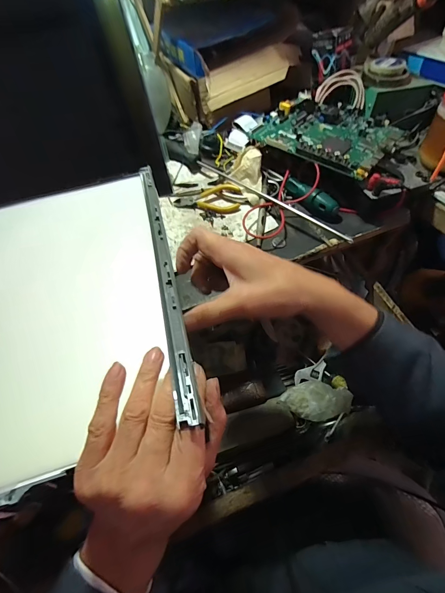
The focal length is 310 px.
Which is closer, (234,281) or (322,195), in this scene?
(234,281)

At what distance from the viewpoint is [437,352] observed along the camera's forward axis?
30.0 cm

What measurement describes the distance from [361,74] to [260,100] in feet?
0.594

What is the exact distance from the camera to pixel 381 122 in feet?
1.670

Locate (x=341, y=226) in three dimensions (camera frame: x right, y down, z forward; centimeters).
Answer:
(17.5, -10.3, 45.7)

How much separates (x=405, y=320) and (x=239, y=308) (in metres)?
0.309

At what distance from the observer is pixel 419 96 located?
0.545 meters

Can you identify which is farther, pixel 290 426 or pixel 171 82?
pixel 171 82

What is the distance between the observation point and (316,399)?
45.4 centimetres

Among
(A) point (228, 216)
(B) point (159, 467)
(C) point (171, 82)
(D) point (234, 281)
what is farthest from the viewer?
(C) point (171, 82)

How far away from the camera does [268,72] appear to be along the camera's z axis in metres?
0.557

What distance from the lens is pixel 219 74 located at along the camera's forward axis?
550 millimetres

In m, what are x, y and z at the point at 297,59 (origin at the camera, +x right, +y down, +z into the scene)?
(0.140, -0.447, 0.585)

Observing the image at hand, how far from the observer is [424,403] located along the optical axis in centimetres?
29.3

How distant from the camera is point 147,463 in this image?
198mm

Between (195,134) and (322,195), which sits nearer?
(322,195)

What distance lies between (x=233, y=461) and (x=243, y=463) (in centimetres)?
1.4

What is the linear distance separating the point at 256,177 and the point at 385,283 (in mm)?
325

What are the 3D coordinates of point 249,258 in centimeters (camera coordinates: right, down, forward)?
(2.5, -3.5, 28.3)

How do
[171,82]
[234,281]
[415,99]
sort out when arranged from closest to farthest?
[234,281] < [415,99] < [171,82]

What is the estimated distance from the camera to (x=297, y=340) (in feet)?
1.764

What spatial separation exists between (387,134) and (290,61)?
0.240 meters

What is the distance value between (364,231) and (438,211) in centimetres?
12.3
